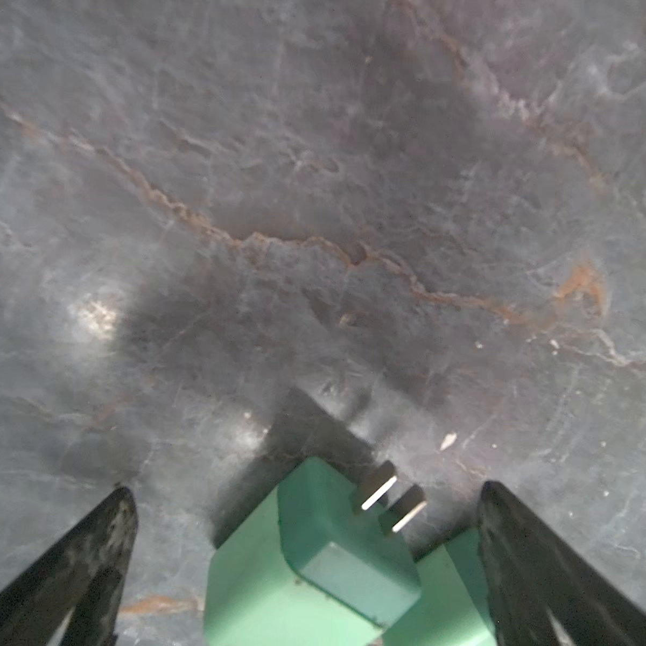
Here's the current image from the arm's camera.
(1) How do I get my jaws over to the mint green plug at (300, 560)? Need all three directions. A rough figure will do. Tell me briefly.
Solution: 0 millimetres to the right, 1 millimetre down and 9 millimetres back.
